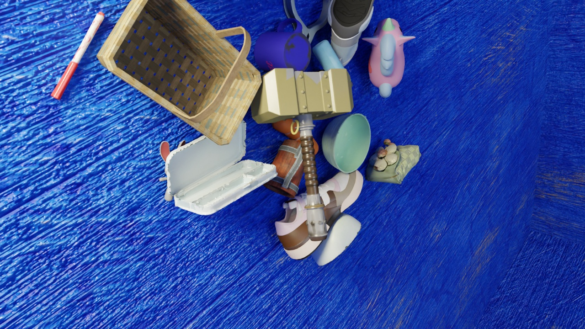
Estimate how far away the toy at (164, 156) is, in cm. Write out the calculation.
Edges: (182, 140), (168, 201)
Actual size parallel to the image plane: about 11.2 cm
Apparent size = sqrt((182 - 168)^2 + (201 - 140)^2) = 63 px
Focal length: about 420 px
Distance = focal length * actual size / apparent size = 420 * 11.2 / 63 = 74.7 cm
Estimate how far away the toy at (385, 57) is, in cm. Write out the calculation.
Edges: (387, 18), (387, 97)
Actual size parallel to the image plane: about 20.1 cm
Apparent size = 97 - 18 = 79 px
Distance = focal length * actual size / apparent size = 420 * 20.1 / 79 = 106.9 cm
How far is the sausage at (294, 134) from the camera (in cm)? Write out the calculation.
Edges: (274, 122), (318, 151)
Actual size parallel to the image plane: about 11.9 cm
Apparent size = sqrt((318 - 274)^2 + (151 - 122)^2) = 53 px
Distance = focal length * actual size / apparent size = 420 * 11.9 / 53 = 94.3 cm
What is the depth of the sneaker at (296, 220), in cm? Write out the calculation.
Edges: (358, 170), (285, 251)
Actual size parallel to the image plane: about 26.8 cm
Apparent size = sqrt((358 - 285)^2 + (251 - 170)^2) = 109 px
Distance = focal length * actual size / apparent size = 420 * 26.8 / 109 = 103.3 cm
